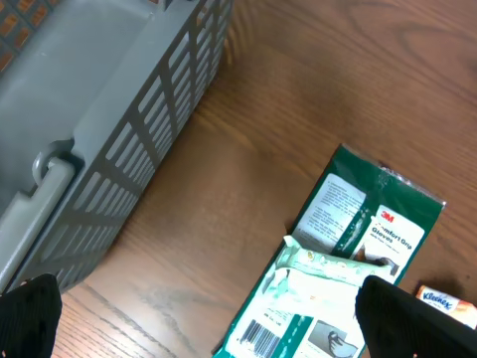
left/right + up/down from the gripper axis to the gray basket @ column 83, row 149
left: 0.052 meters; up: 0.022 meters
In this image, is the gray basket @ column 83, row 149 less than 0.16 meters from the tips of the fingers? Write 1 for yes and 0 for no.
1
